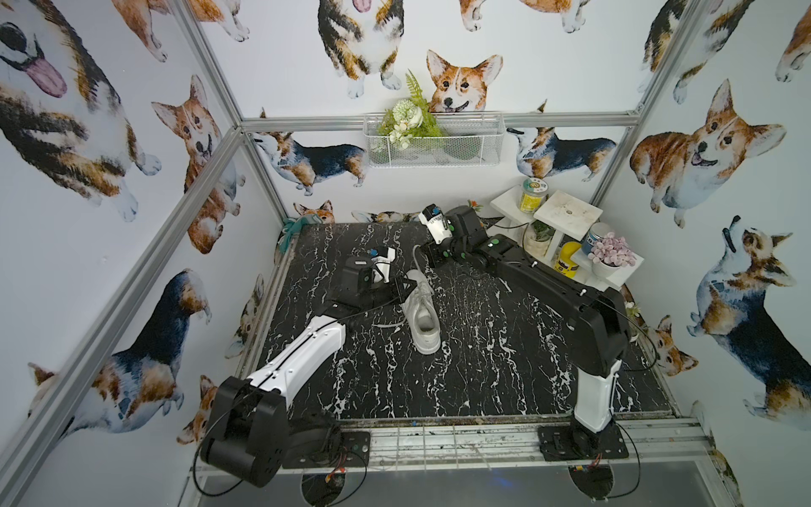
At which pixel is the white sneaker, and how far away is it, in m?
(421, 307), 0.899 m
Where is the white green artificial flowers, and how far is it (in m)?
(410, 117), 0.790 m
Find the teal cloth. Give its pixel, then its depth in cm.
(292, 225), 120.7 cm
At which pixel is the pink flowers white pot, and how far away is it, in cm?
(612, 252), 80.4 cm
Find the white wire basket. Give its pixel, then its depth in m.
(482, 141), 0.870 m
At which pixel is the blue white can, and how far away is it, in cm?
(597, 231), 87.2 cm
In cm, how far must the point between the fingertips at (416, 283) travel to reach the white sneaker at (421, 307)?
10.6
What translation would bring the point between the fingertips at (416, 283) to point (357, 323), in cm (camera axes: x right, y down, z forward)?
-11.3, 6.0, -18.9
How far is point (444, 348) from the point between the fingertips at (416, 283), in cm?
23.1
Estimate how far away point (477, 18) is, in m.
0.771
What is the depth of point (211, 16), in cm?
75.0
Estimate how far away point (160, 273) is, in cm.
61.7
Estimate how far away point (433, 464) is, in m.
0.739
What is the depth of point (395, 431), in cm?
78.3
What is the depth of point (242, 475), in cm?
41.0
